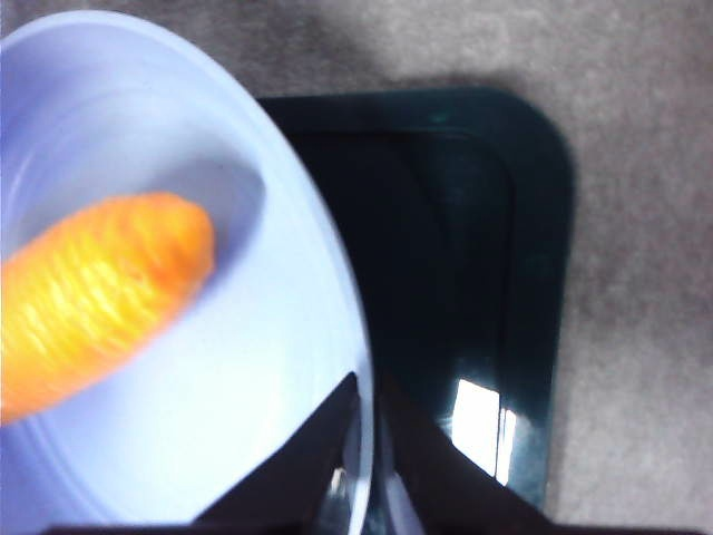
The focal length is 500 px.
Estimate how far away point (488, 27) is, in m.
0.121
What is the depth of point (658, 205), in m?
0.112
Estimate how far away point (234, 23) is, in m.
0.154
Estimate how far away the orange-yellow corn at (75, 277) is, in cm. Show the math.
Actual size ≈ 4.2 cm
Edges: (44, 233), (130, 355)
Apparent size = √((130 - 44)² + (355 - 233)²) = 149 px
Depth = focal length · actual size / apparent size = 500 · 4.2 / 149 = 14.1 cm
